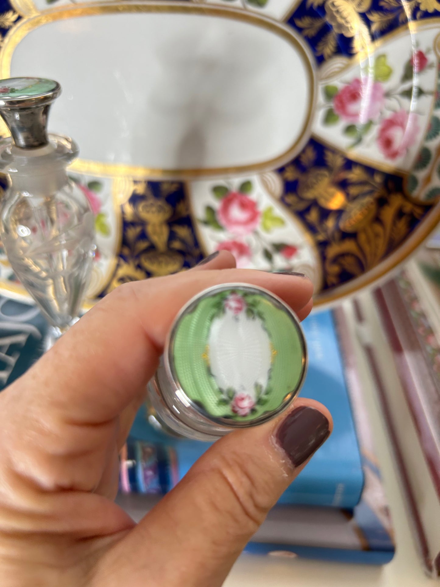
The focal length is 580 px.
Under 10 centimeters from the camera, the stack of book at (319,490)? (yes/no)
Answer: no
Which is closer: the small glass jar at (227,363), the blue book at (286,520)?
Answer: the small glass jar
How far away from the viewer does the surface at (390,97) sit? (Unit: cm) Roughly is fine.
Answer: 26 centimeters
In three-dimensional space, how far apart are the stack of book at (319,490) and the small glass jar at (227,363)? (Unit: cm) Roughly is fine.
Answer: 11 centimeters
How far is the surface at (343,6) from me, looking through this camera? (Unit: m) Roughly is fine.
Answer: 0.25 meters
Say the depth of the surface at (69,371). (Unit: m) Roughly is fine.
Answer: 0.18 meters
